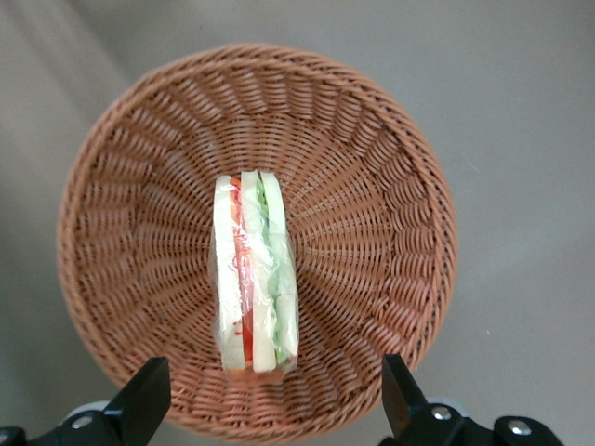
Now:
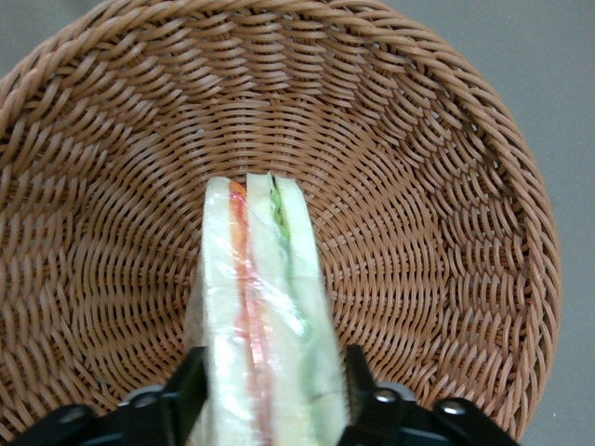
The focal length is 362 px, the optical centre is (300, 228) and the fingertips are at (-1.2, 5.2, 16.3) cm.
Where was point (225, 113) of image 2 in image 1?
[226, 132]
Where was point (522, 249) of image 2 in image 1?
[428, 208]
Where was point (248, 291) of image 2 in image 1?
[240, 242]
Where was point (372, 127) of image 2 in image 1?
[328, 131]
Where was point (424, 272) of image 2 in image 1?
[374, 230]
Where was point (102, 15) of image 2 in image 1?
[145, 83]
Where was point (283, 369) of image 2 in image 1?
[258, 281]
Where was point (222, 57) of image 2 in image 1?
[220, 96]
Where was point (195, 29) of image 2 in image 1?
[200, 83]
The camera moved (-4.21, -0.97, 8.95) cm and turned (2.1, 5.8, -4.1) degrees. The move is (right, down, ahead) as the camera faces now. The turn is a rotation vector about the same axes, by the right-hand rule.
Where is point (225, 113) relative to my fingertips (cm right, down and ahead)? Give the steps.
Same point in image 1: (226, 132)
Lens distortion: small
With the camera's turn undone = (226, 132) rotated by (-2.1, -5.8, 4.1) degrees = (195, 137)
Disparity in x = 195 − 225 = -30 px
Pixels from centre = 195 − 300 = -105 px
Depth = (focal length × move right − pixels from centre × move ahead) / disparity = (362 × (-4.21) − (-105) × 8.95) / (-30) = (-1524.02 − (-939.75)) / (-30) = -584.27 / (-30) = 19.5 cm
Right of the camera = (x − centre x) × depth / focal length = (225 − 300) × 19.5 / 362 = -4.0 cm
Down from the camera = (y − centre y) × depth / focal length = (113 − 228) × 19.5 / 362 = -6.2 cm
Offset = (right, down, depth) − fingertips = (-4.0, -6.2, 19.5) − (-1.2, 5.2, 16.3) = (-2.8, -11.4, 3.2) cm
Between the fingers? no
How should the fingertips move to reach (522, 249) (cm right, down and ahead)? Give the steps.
Same point in image 1: (428, 208)
Lens distortion: small
With the camera's turn undone = (428, 208) rotated by (-2.1, -5.8, 4.1) degrees = (389, 229)
Disparity in x = 389 − 522 = -133 px
Pixels from centre = 389 − 300 = 89 px
Depth = (focal length × move right − pixels from centre × move ahead) / disparity = (362 × (-4.21) − 89 × 8.95) / (-133) = (-1524.02 − 796.55) / (-133) = -2320.57 / (-133) = 17.4 cm
Right of the camera = (x − centre x) × depth / focal length = (522 − 300) × 17.4 / 362 = 10.7 cm
Down from the camera = (y − centre y) × depth / focal length = (249 − 228) × 17.4 / 362 = 1.0 cm
Offset = (right, down, depth) − fingertips = (10.7, 1.0, 17.4) − (-1.2, 5.2, 16.3) = (11.9, -4.2, 1.1) cm
Between the fingers? no
